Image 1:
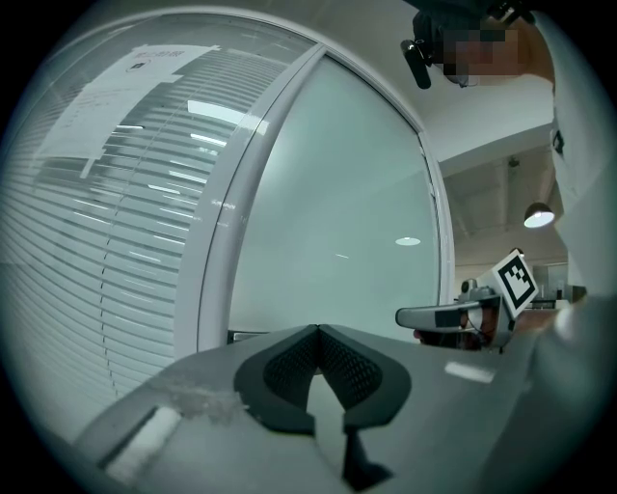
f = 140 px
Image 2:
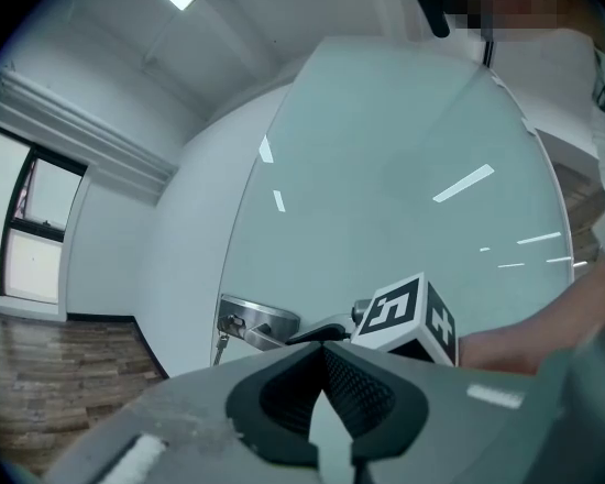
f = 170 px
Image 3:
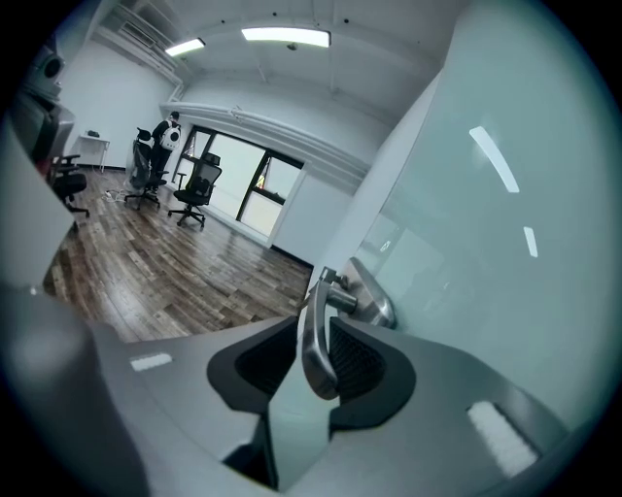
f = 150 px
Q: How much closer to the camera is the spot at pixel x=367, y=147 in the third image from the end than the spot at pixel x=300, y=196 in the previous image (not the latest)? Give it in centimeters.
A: 14.2 centimetres
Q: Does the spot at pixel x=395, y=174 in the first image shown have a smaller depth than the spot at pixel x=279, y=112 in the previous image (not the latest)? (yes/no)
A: yes
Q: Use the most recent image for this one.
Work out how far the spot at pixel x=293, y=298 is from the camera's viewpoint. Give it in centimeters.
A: 179.5 centimetres
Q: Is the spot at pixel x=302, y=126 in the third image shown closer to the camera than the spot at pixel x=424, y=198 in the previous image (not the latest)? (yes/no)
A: no
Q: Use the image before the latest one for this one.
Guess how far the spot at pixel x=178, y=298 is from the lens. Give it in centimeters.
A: 87.9 centimetres
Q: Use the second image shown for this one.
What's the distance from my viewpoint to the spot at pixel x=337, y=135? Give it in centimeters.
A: 55.6 centimetres
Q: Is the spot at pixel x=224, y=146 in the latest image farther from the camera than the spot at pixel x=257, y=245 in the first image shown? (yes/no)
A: yes
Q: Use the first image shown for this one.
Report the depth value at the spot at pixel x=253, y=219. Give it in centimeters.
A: 23.0 centimetres
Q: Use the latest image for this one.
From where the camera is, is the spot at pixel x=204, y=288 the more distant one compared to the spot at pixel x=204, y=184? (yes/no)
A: no
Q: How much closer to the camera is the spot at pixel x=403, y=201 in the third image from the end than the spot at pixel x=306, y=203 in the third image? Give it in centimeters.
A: 209.5 centimetres
